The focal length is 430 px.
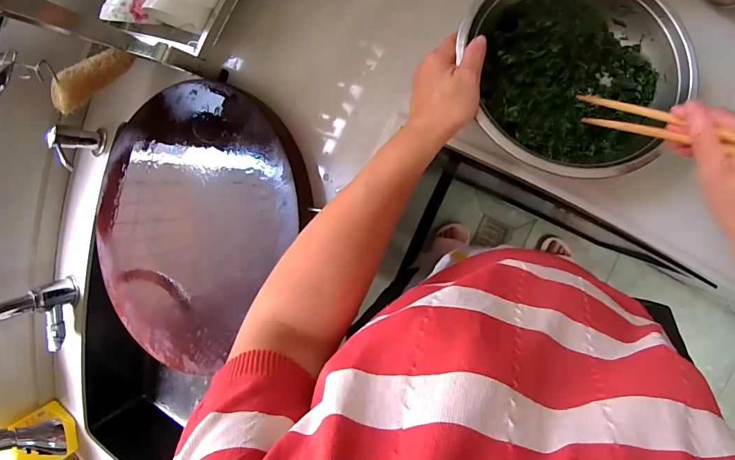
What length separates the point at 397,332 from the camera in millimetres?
229

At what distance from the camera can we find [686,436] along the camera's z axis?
0.148m

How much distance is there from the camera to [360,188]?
34.5 cm

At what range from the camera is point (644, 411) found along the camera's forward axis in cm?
16.2

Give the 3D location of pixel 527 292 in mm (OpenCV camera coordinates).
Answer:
(112, 44, 284)

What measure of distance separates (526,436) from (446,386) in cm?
4.4

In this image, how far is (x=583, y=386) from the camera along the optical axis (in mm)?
195

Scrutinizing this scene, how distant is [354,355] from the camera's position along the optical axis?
8.62 inches

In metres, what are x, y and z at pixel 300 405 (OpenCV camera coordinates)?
(-0.043, 0.096, 0.228)

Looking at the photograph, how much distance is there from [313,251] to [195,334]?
0.299m

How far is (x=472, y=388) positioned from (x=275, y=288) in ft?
0.583

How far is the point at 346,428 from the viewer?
0.170 m

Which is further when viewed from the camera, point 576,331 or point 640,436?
point 576,331

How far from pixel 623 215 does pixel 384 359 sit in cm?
33.8

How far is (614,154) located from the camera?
375 millimetres

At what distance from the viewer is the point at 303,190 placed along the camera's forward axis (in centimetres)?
48.3

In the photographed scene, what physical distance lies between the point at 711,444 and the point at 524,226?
1.093 meters

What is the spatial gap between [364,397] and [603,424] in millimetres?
115

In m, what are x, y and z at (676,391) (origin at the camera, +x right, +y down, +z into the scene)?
(0.160, 0.084, 0.170)
